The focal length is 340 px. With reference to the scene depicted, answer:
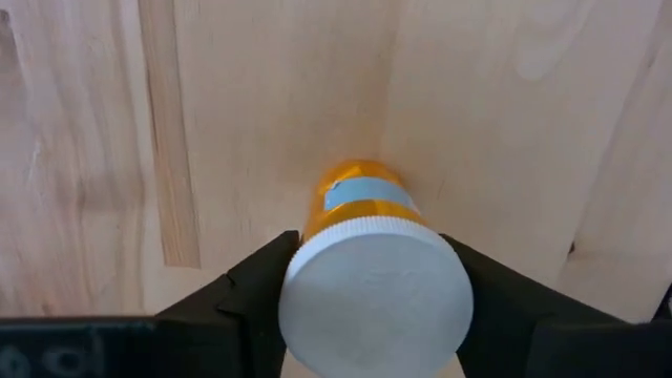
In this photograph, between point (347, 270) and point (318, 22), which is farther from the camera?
point (318, 22)

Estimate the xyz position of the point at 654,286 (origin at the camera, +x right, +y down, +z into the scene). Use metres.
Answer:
(0.153, 0.045, 0.163)

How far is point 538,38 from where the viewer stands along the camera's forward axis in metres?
0.123

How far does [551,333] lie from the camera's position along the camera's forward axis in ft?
0.183

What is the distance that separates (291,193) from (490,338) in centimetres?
9.2

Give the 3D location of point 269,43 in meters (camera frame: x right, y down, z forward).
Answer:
(-0.025, -0.053, 0.121)

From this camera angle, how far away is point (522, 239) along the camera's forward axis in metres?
0.152

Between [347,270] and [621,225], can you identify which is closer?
[347,270]

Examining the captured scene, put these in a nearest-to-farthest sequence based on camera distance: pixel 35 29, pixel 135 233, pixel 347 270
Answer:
pixel 347 270 → pixel 35 29 → pixel 135 233

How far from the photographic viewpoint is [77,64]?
0.122 metres

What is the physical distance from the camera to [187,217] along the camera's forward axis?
0.474ft

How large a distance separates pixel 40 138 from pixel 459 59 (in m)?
0.163

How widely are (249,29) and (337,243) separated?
0.294ft

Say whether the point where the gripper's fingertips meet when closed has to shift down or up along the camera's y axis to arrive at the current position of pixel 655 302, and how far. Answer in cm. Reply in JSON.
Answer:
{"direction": "down", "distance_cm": 3.6}

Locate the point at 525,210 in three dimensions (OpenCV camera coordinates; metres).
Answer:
(0.082, 0.008, 0.147)

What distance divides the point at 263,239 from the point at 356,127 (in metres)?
0.063

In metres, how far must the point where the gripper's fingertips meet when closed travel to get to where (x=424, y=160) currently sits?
0.050

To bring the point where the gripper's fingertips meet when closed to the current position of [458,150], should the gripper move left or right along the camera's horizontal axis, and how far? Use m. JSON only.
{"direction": "right", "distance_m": 0.038}

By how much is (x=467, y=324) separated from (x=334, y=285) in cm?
3.2

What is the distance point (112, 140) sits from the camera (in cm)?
13.2

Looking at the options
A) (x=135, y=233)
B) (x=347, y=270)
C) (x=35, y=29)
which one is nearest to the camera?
(x=347, y=270)

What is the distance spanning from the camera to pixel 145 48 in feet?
0.396

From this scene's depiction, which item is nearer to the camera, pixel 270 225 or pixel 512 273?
pixel 512 273

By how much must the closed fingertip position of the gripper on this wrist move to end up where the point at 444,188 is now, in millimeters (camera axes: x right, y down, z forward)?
(35, -21, 33)

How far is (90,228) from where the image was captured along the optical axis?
145mm

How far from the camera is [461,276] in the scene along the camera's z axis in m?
0.073

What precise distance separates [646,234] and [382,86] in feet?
0.457
